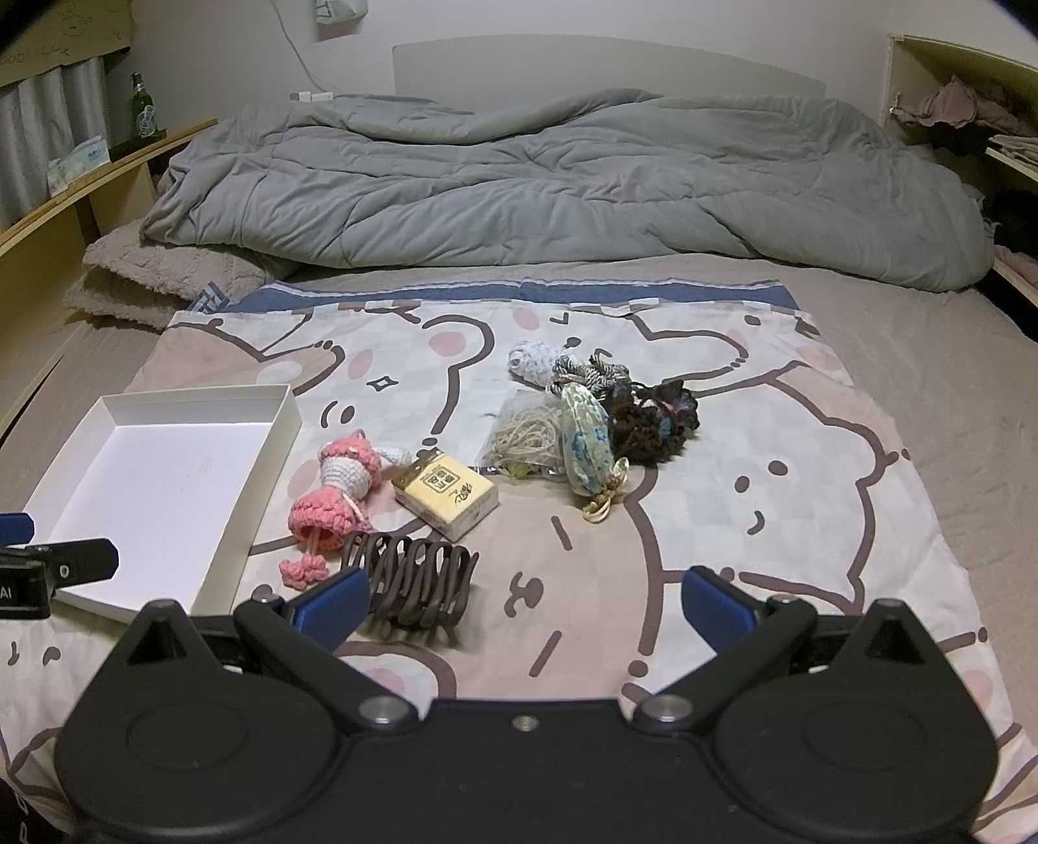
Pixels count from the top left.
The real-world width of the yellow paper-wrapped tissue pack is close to 0.072 metres.
